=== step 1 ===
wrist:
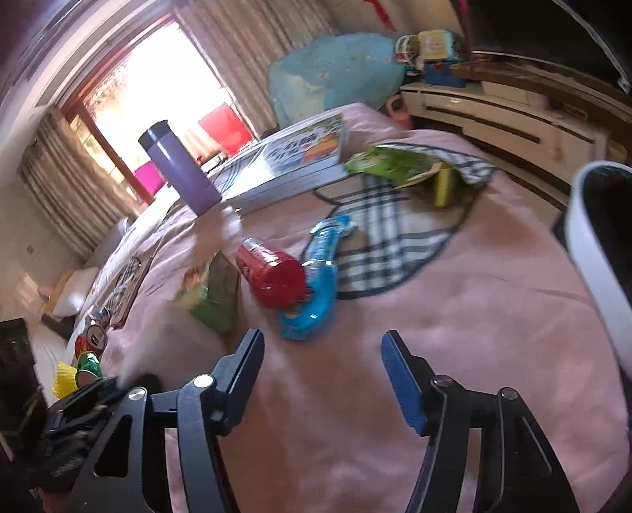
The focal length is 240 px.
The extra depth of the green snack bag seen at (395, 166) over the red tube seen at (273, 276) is 41 mm.
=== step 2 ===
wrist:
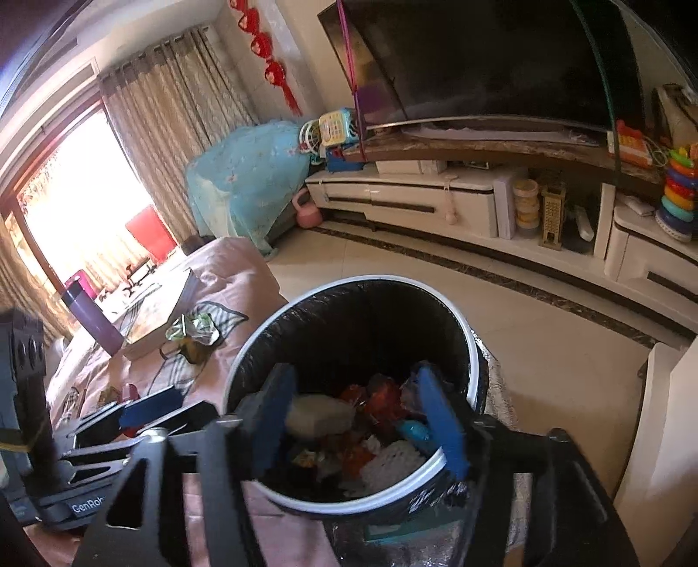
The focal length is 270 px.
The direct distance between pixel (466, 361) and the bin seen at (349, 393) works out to 180 mm.
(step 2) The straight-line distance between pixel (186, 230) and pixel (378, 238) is 1799 mm.
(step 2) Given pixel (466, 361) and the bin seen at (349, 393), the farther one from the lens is the bin seen at (349, 393).
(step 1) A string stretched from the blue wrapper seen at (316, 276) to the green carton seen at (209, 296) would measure 77 mm.
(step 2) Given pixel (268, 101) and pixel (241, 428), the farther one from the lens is pixel (268, 101).
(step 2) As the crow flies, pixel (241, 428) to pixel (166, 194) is 2518 mm.
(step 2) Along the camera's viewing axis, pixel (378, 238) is 1317 mm out.
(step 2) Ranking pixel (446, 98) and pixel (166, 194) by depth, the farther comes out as pixel (166, 194).
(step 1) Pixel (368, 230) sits 184 mm from the camera.
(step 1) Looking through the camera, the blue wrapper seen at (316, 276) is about 160 mm away.
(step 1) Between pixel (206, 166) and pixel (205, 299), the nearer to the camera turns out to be pixel (205, 299).
